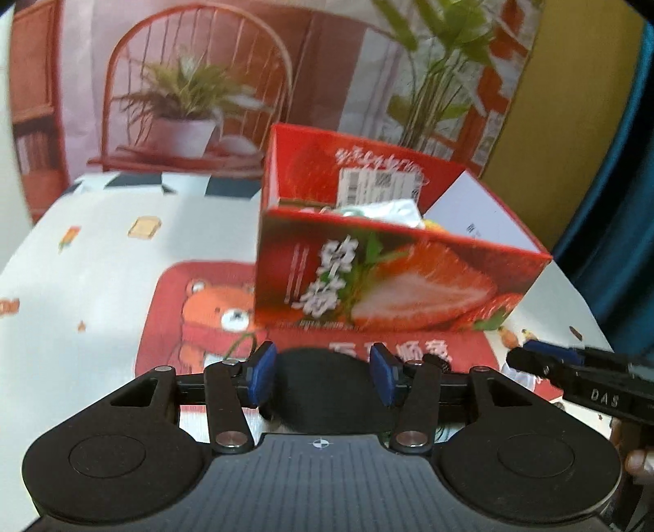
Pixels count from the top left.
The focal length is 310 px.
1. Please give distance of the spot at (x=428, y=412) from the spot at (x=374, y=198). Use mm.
About 412 millimeters.
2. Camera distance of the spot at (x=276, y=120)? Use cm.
The camera is 56.5 centimeters from the spot at (x=276, y=120).
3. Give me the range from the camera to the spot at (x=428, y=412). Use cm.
Its depth is about 7.0 centimeters.
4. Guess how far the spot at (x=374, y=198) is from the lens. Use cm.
Looks like 44.9 centimeters.
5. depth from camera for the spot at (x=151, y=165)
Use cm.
About 58.0 centimeters from the camera.
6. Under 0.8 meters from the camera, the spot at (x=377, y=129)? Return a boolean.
true
